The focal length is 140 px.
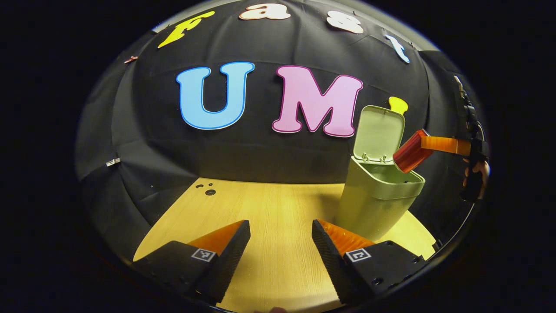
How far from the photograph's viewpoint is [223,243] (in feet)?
0.294

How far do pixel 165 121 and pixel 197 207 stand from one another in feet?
1.454

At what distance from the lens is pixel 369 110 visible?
33.9cm

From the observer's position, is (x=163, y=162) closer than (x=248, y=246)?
No

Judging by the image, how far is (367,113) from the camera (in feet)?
1.132

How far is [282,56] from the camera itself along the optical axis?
1.190 ft

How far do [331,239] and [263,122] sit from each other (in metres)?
0.474

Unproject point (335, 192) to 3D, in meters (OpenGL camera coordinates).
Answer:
(0.285, -0.189, -0.656)

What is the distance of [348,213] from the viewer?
1.172 ft

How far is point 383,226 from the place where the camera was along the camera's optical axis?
0.919 feet

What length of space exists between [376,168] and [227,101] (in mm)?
593

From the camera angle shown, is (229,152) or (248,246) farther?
(229,152)

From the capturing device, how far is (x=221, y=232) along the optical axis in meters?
0.107

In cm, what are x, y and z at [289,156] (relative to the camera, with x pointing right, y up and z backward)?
(4.3, 1.7, -59.1)

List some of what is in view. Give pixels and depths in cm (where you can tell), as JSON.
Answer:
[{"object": "pale green bin", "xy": [377, 195], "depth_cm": 24.9}, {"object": "red pop can", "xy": [408, 155]}, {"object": "wooden table", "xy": [269, 208], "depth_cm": 53.5}]

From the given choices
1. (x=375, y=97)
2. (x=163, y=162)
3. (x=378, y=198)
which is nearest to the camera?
(x=378, y=198)

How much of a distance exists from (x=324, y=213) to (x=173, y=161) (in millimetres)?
756

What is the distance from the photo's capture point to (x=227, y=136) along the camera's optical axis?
1.691 feet
